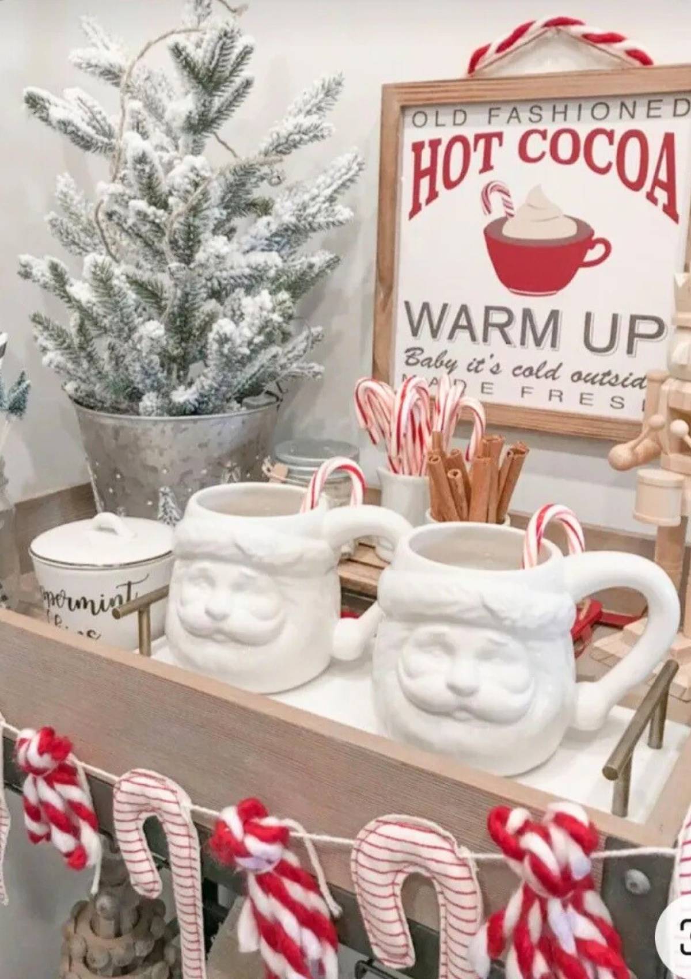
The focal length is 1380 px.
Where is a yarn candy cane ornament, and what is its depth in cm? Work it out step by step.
Location: (57, 798)
Opposite edges: (27, 727), (94, 888)
Span in the image = √((94 - 27)² + (888 - 727)²) = 174 px
Actual span ≈ 10.0 cm
Distance = focal length × actual span / span in the image = 1380 × 10.0 / 174 = 79.3 cm
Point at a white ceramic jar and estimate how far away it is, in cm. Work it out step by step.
Location: (103, 574)
Opposite edges: (40, 589), (171, 556)
Span in the image = √((171 - 40)² + (589 - 556)²) = 135 px
Actual span ≈ 8.6 cm
Distance = focal length × actual span / span in the image = 1380 × 8.6 / 135 = 87.9 cm
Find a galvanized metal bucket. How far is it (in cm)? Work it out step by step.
Location: (173, 454)
Opposite edges: (90, 470), (272, 435)
Span in the image = √((272 - 90)² + (470 - 435)²) = 185 px
Actual span ≈ 13.3 cm
Distance = focal length × actual span / span in the image = 1380 × 13.3 / 185 = 99.2 cm
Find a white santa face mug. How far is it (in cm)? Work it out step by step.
Location: (502, 644)
Opposite edges: (376, 662), (678, 615)
Span in the image = √((678 - 376)² + (662 - 615)²) = 306 px
Actual span ≈ 15.9 cm
Distance = focal length × actual span / span in the image = 1380 × 15.9 / 306 = 71.7 cm
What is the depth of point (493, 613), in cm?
70.0
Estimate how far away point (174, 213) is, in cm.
93.0
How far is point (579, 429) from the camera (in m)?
0.998
